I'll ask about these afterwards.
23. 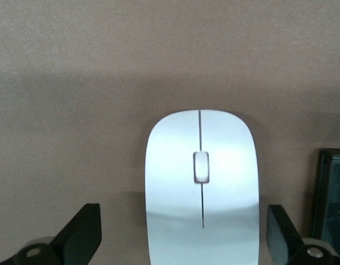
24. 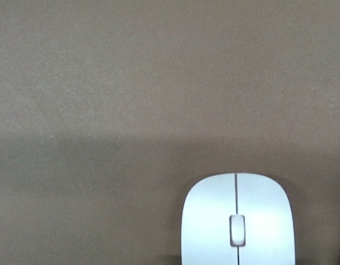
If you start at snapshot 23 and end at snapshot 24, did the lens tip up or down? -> up
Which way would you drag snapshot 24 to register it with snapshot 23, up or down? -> up
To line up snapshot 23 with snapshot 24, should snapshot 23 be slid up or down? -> down
